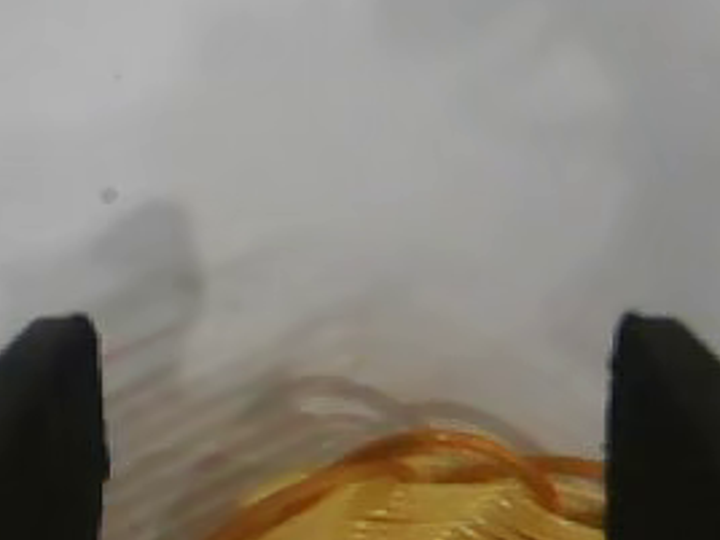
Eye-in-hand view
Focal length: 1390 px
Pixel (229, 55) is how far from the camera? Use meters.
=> 0.265 m
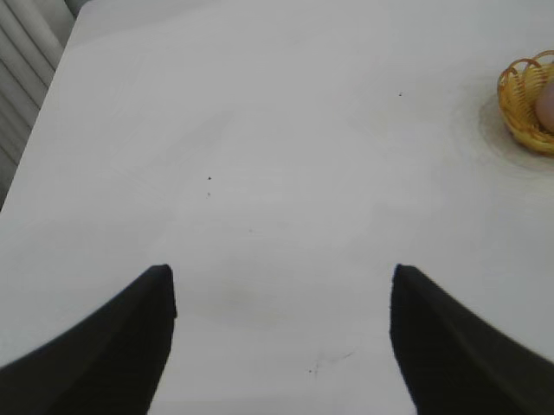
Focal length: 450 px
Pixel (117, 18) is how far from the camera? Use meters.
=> 0.595 m
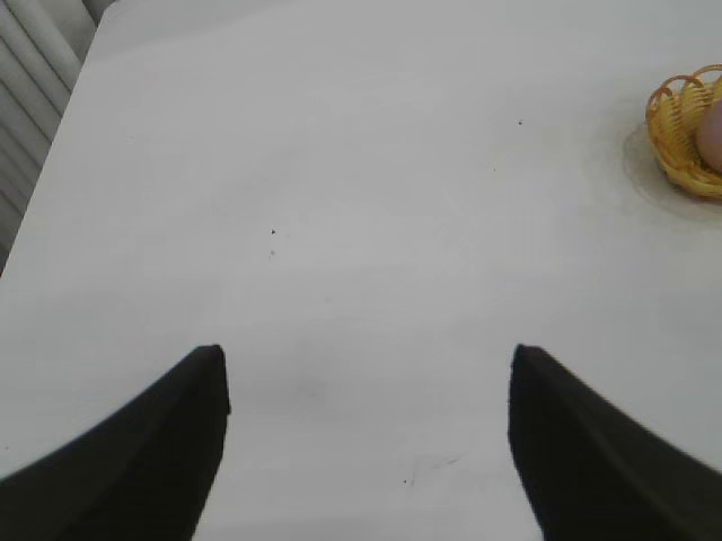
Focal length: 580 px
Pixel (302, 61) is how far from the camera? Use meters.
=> 0.549 m
